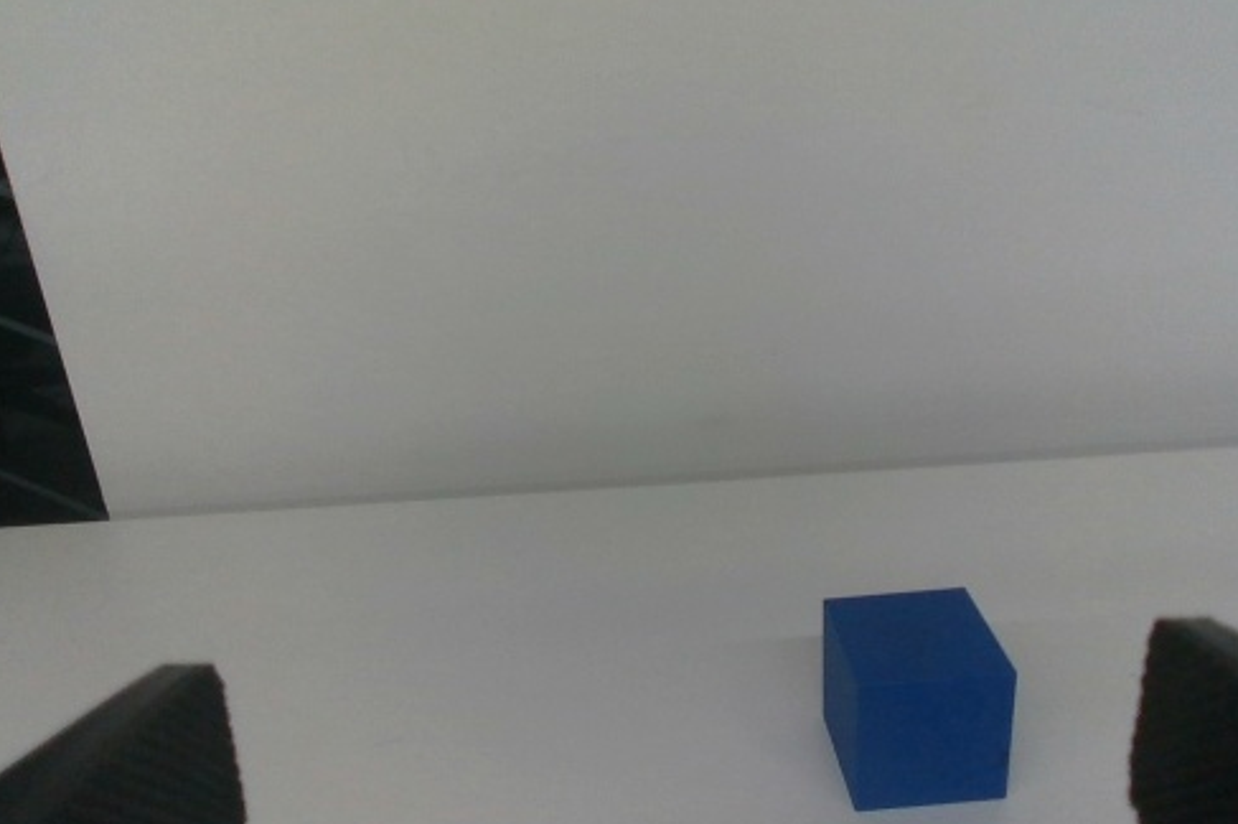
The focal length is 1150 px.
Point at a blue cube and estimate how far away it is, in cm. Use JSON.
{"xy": [918, 665], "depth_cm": 36.1}
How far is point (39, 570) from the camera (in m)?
0.55
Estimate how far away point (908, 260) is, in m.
0.60
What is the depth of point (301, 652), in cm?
47.6
